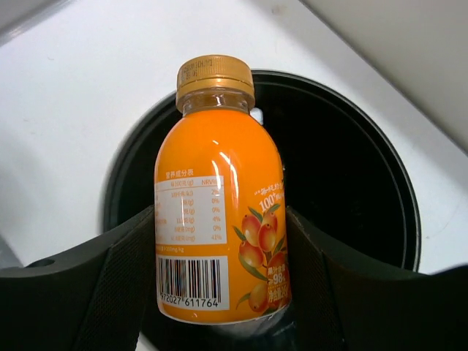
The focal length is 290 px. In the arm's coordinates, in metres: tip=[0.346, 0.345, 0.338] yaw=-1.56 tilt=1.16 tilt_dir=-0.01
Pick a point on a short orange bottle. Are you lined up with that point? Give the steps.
Short orange bottle: pixel (219, 212)
Spot straight below the gripper: (222, 211)
Offset right in the picture ≈ -0.001 m
Offset up in the picture ≈ -0.007 m
Picture right, in the arm's axes = (cos(yaw), sin(yaw)) = (cos(-1.56), sin(-1.56)) = (0.011, -1.000)
Picture up, in the arm's axes = (-sin(yaw), cos(yaw)) = (1.000, 0.011)
Move = offset right × picture right + offset up × picture up = -0.001 × (0.011, -1.000) + (-0.007) × (1.000, 0.011) = (-0.007, 0.001) m
Goal = tip + move = (0.346, 0.345) + (-0.007, 0.001) = (0.339, 0.346) m
Distance to move = √((-0.007)² + 0.001²) = 0.007 m
Lined up (within 0.02 m)? 0.007 < 0.02, so yes
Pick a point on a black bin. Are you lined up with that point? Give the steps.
Black bin: pixel (365, 175)
Spot straight below the gripper: (222, 211)
Offset right in the picture ≈ 0.129 m
Offset up in the picture ≈ 0.049 m
Picture right, in the arm's axes = (cos(yaw), sin(yaw)) = (cos(-1.56), sin(-1.56)) = (0.011, -1.000)
Picture up, in the arm's axes = (-sin(yaw), cos(yaw)) = (1.000, 0.011)
Move = offset right × picture right + offset up × picture up = 0.129 × (0.011, -1.000) + 0.049 × (1.000, 0.011) = (0.050, -0.128) m
Goal = tip + move = (0.346, 0.345) + (0.050, -0.128) = (0.396, 0.217) m
Distance to move = √(0.050² + (-0.128)²) = 0.137 m
Lined up (within 0.02 m)? 0.137 ≥ 0.02, so no
